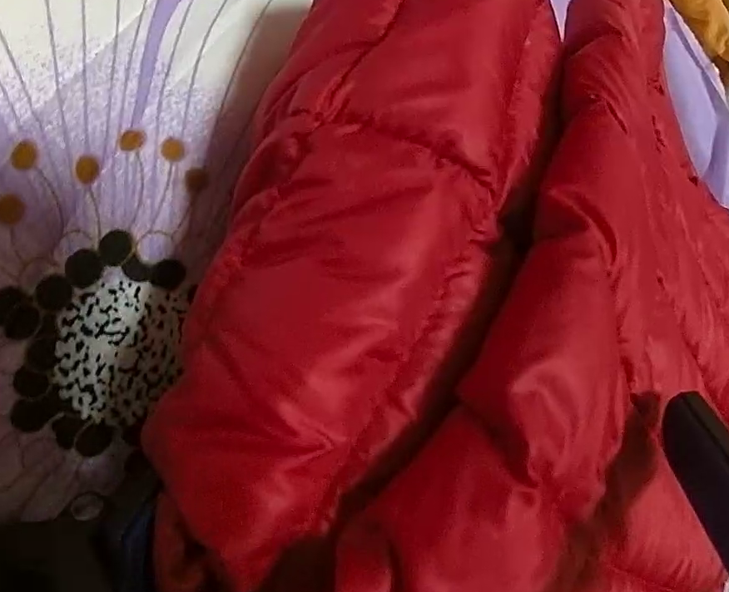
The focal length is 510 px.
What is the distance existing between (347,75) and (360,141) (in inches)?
0.62

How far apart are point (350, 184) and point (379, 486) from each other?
5.1 cm

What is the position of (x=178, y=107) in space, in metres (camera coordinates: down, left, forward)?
(-0.040, 0.043, 0.105)

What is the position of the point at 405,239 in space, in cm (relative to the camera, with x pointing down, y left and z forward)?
(-0.9, -0.7, 8.3)

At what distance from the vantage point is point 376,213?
0.084 m

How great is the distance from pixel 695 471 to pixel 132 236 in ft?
0.397

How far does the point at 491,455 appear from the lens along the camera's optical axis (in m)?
0.077

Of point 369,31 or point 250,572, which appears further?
point 369,31

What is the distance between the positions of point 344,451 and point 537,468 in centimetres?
3.0

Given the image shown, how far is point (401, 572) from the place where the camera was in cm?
6.8

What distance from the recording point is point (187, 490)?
74 mm

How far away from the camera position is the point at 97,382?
3.55 inches

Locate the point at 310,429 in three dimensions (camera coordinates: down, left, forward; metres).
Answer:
(0.020, 0.008, 0.075)

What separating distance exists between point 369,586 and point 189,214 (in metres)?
0.080

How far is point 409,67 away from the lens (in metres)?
0.091

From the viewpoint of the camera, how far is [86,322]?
90mm

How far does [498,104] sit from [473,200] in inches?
0.89

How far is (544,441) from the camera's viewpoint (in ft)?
0.249

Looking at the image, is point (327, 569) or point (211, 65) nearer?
point (327, 569)

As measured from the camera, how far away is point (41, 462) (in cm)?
8.1
